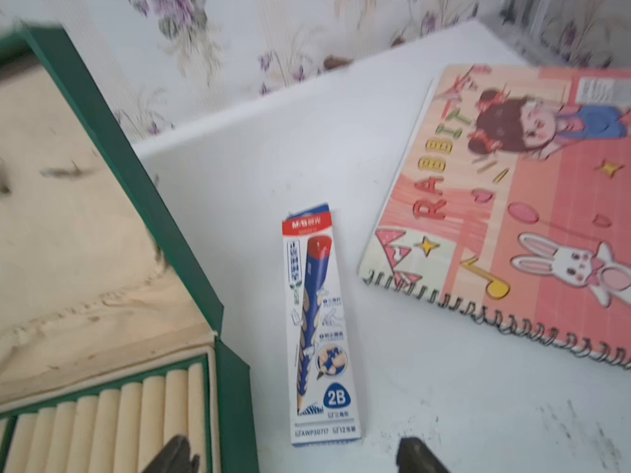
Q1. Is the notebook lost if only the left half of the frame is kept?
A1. yes

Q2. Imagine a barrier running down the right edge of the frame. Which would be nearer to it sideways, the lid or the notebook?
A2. the notebook

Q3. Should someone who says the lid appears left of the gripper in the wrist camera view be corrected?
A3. no

